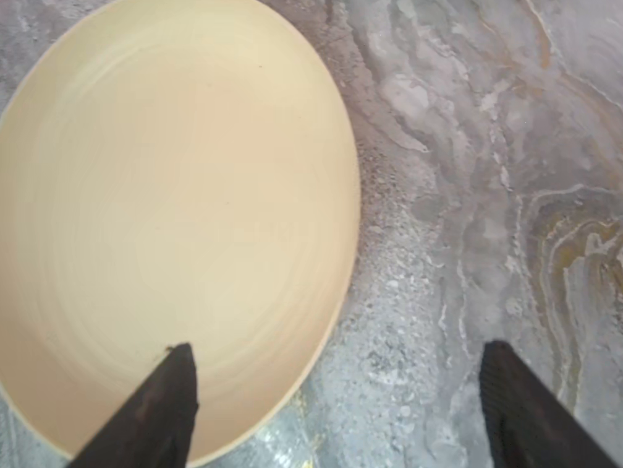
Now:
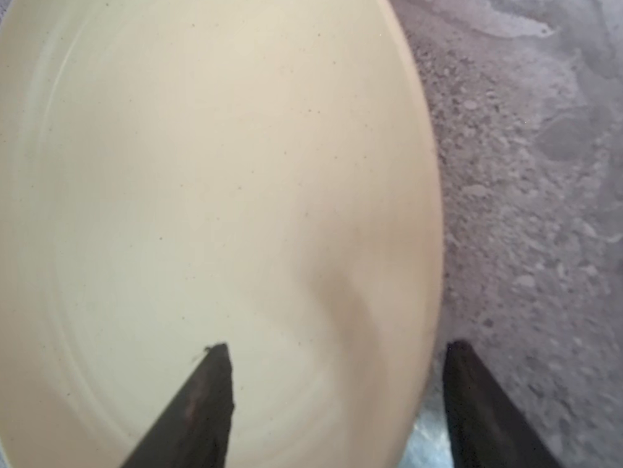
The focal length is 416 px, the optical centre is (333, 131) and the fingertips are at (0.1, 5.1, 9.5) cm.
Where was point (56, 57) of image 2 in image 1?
[89, 77]
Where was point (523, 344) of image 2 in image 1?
[386, 318]
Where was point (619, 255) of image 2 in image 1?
[440, 275]
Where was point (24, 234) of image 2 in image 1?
[26, 208]
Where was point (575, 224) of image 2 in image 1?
[422, 255]
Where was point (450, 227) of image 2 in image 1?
[358, 249]
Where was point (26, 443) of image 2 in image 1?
[12, 371]
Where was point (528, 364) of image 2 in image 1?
[387, 330]
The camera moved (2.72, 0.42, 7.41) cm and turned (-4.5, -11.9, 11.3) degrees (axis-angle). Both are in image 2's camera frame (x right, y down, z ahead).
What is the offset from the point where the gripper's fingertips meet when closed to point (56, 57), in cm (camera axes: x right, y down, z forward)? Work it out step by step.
Match in image 1: (89, 77)
Lens distortion: small
With the camera's turn undone = (89, 77) rotated by (4.5, 11.9, -11.3) degrees = (184, 87)
Disparity in x = 184 − 56 = 128 px
Pixels from centre = 184 − 333 = -149 px
Depth = (focal length × move right − pixels from centre × move ahead) / disparity = (416 × 2.72 − (-149) × 7.41) / 128 = (1131.52 − (-1104.09)) / 128 = 2235.61 / 128 = 17.5 cm
Right of the camera ≈ -11.7 cm
Down from the camera ≈ -2.9 cm
From the fingertips = (right, down, depth) − fingertips = (-11.7, -2.9, 17.5) − (0.1, 5.1, 9.5) = (-11.8, -8.0, 8.0) cm
Would closing now pinch that exact spot? no
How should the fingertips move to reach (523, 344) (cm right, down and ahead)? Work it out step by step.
Match in image 1: (386, 318)
Lens distortion: small, but non-square pixels can throw off triangulation
Depth ≈ 9.8 cm
Right of the camera ≈ 4.5 cm
Down from the camera ≈ 4.7 cm
From the fingertips = (right, down, depth) − fingertips = (4.5, 4.7, 9.8) − (0.1, 5.1, 9.5) = (4.4, -0.4, 0.3) cm
Would closing now pinch that exact spot? maybe
